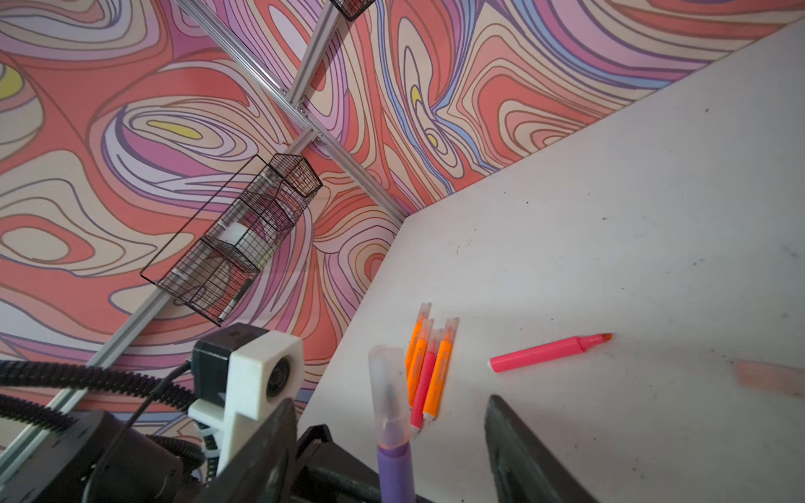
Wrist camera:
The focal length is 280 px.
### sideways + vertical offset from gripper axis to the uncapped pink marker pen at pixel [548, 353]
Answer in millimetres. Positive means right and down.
165, 125

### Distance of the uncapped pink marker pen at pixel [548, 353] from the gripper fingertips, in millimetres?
253

